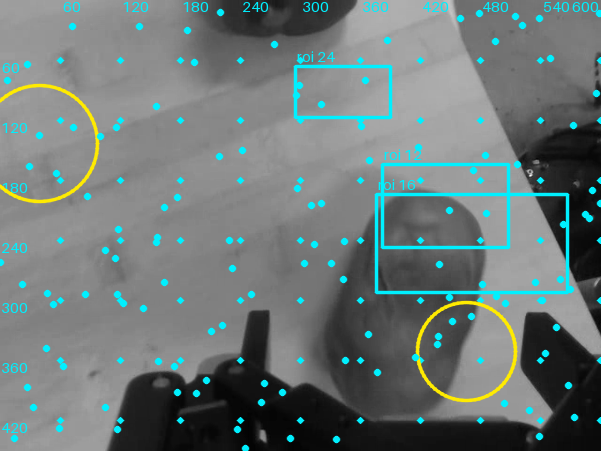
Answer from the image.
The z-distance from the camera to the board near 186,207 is twenty-seven centimetres.
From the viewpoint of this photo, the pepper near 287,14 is twenty-seven centimetres away.
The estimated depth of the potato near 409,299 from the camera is twenty-one centimetres.
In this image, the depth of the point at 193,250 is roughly twenty-seven centimetres.
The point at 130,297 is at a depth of twenty-seven centimetres.
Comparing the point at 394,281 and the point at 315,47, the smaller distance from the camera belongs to the point at 394,281.
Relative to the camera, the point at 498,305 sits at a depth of twenty-seven centimetres.
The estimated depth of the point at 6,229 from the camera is twenty-seven centimetres.
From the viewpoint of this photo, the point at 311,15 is twenty-eight centimetres away.
